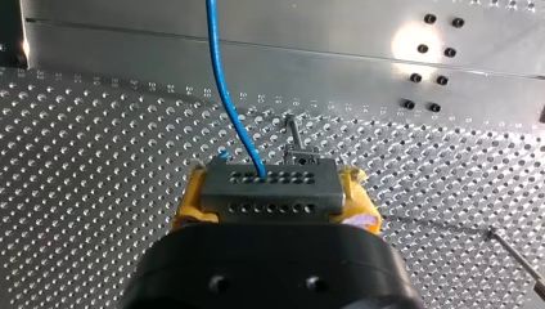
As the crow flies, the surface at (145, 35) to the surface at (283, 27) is 0.144 meters.
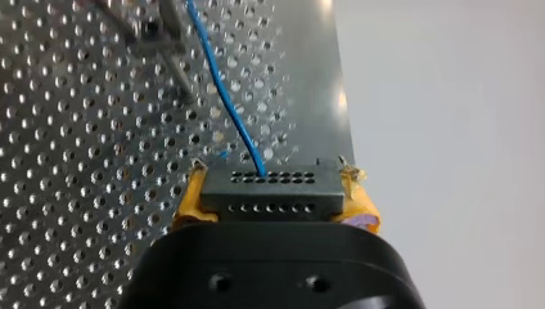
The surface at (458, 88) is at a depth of 0.355 meters.
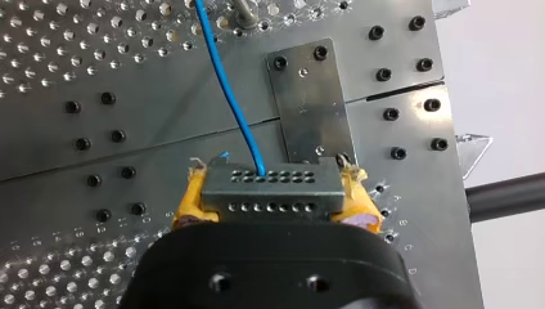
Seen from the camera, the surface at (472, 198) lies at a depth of 0.327 meters.
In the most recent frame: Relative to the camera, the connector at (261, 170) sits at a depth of 0.123 meters.
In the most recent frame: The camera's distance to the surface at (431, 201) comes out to 0.298 meters.
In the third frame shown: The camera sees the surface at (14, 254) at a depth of 0.333 meters.
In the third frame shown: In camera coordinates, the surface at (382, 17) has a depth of 0.284 meters.
